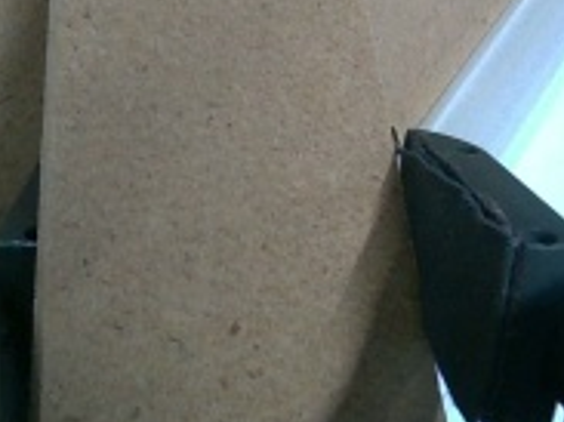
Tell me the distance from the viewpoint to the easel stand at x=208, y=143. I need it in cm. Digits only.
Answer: 8.0
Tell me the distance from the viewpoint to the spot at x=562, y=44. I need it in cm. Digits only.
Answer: 20.1
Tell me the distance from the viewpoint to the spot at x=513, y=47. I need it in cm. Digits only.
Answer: 19.6
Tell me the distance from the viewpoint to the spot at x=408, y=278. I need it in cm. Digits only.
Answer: 8.6
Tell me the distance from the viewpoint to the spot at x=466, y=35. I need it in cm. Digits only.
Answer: 19.1
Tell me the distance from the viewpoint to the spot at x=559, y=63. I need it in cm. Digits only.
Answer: 19.9
